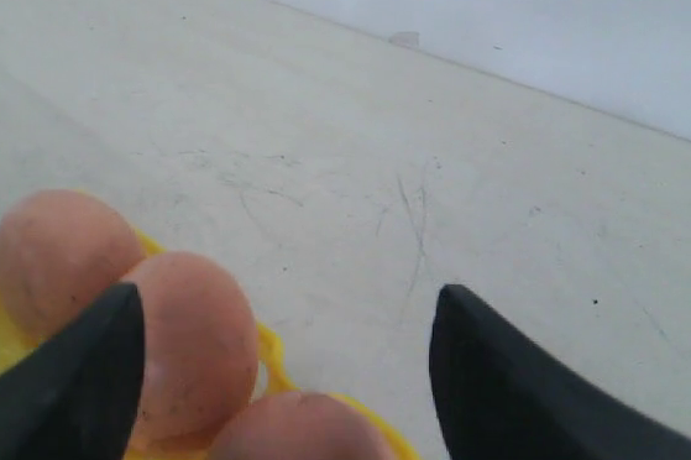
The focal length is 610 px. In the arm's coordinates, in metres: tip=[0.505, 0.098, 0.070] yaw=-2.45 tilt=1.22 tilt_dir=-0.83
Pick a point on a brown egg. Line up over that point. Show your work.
Brown egg: at (61, 247)
Spot straight below the gripper: (300, 380)
Offset right in the image ≈ -0.069 m
Offset up in the image ≈ 0.047 m
Image right, in the arm's axes = (cos(yaw), sin(yaw)) = (cos(-2.45), sin(-2.45)) = (-0.770, -0.638)
Image up, in the arm's axes = (-sin(yaw), cos(yaw)) = (0.638, -0.770)
Move = offset right · image right + offset up · image up = -0.069 · (-0.770, -0.638) + 0.047 · (0.638, -0.770) = (0.083, 0.008) m
New position = tip + move = (0.505, 0.098) + (0.083, 0.008) = (0.588, 0.106) m
Distance to move = √(0.083² + 0.008²) = 0.083 m
Already lined up (within 0.02 m)? 0.083 ≥ 0.02, so no
